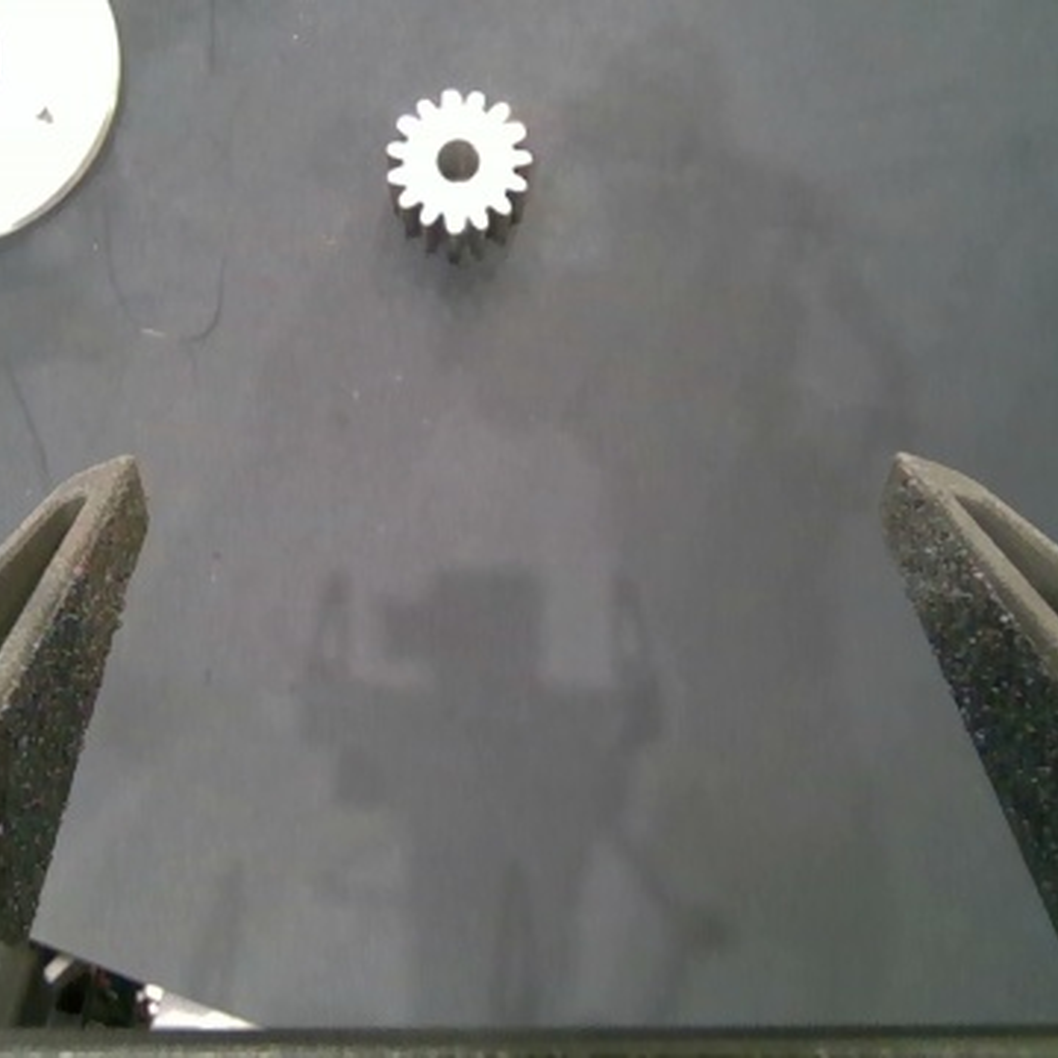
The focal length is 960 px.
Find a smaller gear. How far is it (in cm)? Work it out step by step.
Position in the image: (459, 186)
Opposite edges: (459, 92), (459, 260)
Span in pixels = 260 − 92 = 168 px
True span ≈ 5.6 cm
Depth = focal length × true span ÷ span in pixels = 960 × 5.6 ÷ 168 = 32.0 cm
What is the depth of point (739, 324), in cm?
35.1
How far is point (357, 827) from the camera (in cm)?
35.3
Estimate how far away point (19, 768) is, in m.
0.09
